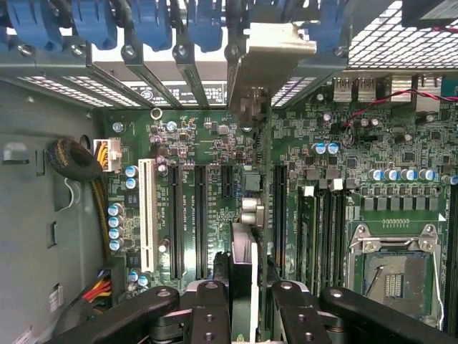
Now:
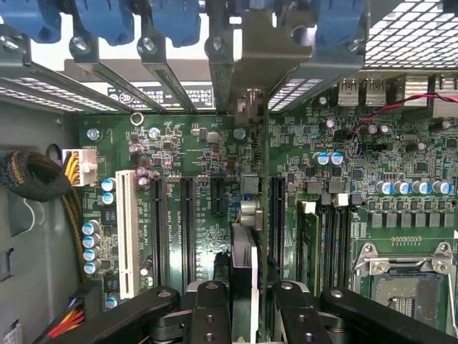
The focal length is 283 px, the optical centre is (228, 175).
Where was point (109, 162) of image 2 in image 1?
[131, 152]
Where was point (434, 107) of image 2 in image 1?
[417, 103]
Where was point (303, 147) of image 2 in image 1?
[303, 139]
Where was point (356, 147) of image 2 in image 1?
[350, 139]
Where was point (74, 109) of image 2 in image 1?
[103, 104]
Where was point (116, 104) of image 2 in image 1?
[140, 100]
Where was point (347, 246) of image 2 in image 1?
[342, 227]
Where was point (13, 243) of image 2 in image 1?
[55, 217]
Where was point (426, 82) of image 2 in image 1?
[410, 81]
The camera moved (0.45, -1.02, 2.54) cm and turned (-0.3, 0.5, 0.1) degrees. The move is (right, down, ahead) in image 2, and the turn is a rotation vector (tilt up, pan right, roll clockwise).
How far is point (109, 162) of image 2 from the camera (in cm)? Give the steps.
In image 1: (131, 152)
Lens distortion: small
Without the rotation = (131, 152) rotated by (0.3, -0.5, -0.1) degrees = (128, 151)
Parallax in x = 128 - 109 = 19 px
Pixels from centre = 128 - 228 = -100 px
Depth = (focal length · move right - pixels from centre · move ahead) / parallax = (283 · 0.45 - (-100) · 2.54) / 19 = (127.35 - (-254)) / 19 = 381.35 / 19 = 20.1 cm
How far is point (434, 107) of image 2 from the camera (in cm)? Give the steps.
In image 1: (417, 103)
Lens distortion: small
Without the rotation = (417, 103) rotated by (0.3, -0.5, -0.1) degrees = (414, 102)
Parallax in x = 414 - 434 = -20 px
Pixels from centre = 414 - 228 = 186 px
Depth = (focal length · move right - pixels from centre · move ahead) / parallax = (283 · 0.45 - 186 · 2.54) / (-20) = (127.35 - 472.44) / (-20) = -345.09 / (-20) = 17.3 cm
